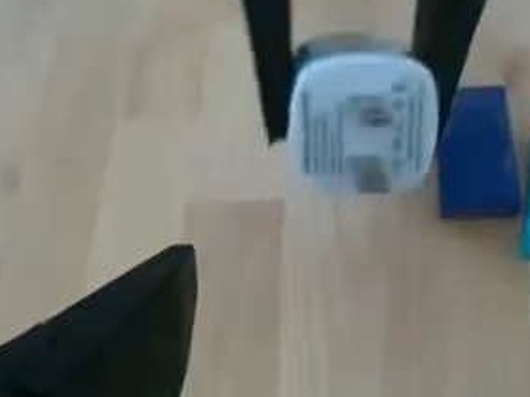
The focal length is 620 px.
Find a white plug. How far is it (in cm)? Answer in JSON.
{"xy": [365, 95], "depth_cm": 12.1}
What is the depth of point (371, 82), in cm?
12.0
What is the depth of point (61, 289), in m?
0.287
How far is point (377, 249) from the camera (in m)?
0.275
